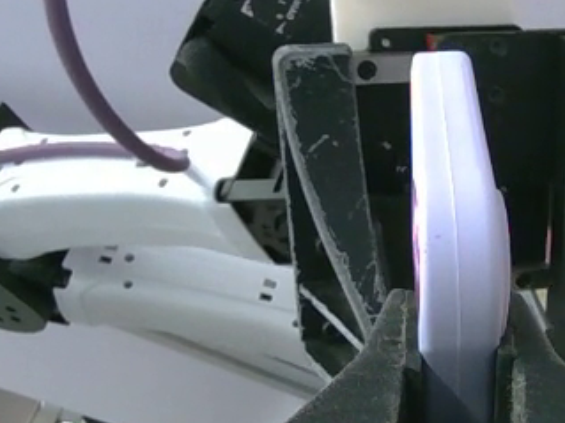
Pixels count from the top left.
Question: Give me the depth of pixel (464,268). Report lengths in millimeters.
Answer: 102

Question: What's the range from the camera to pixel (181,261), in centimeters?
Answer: 52.1

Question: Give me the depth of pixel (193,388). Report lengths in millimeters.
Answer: 1077

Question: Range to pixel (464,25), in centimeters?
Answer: 23.6

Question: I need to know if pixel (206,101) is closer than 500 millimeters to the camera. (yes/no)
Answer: yes

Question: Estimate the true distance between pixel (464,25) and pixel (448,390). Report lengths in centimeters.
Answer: 15.9

